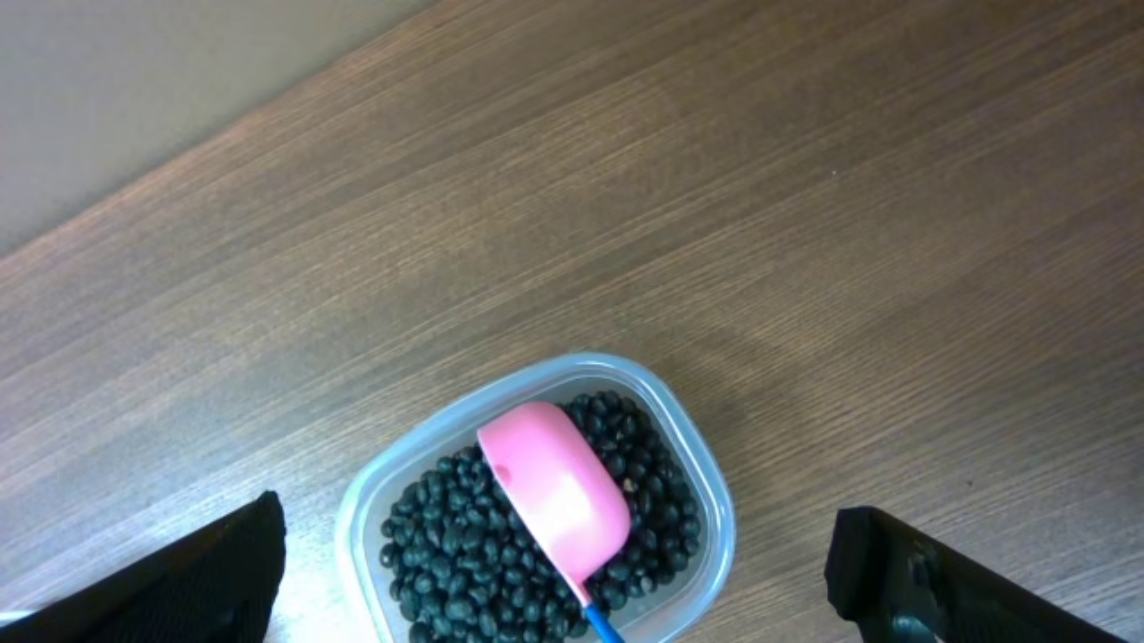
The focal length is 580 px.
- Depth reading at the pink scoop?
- ~0.214 meters
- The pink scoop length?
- ~0.070 meters
